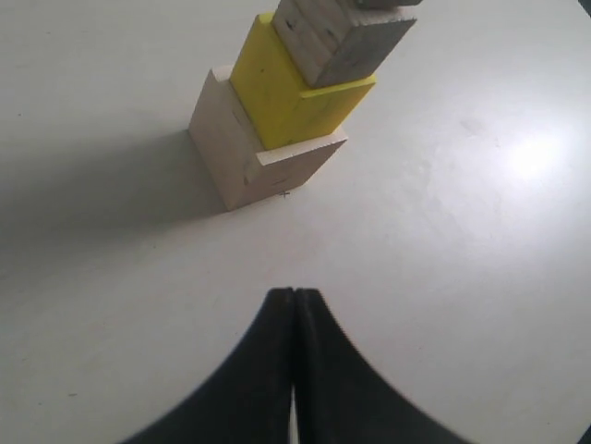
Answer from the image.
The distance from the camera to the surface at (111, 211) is 33 centimeters.
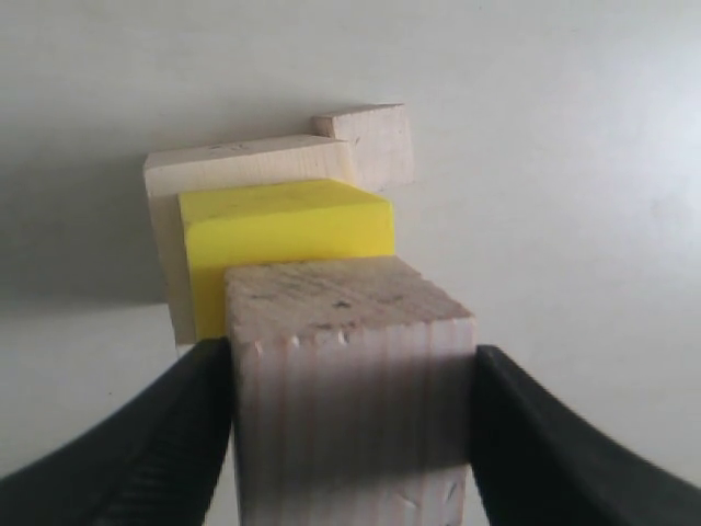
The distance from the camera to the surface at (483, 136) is 32 centimeters.
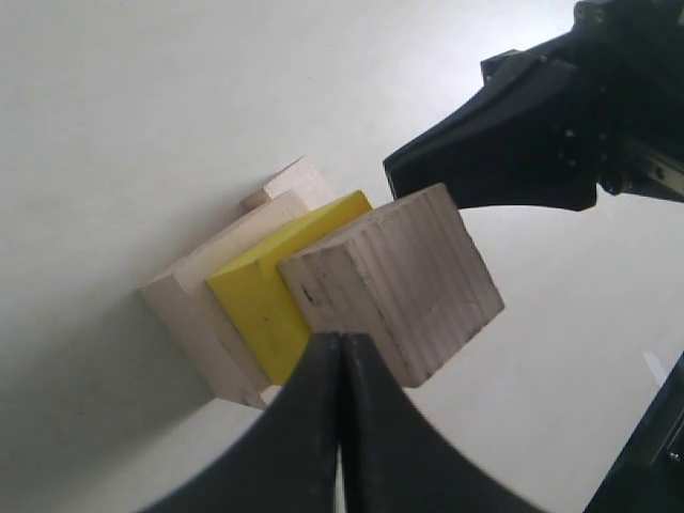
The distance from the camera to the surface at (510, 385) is 44 centimeters.
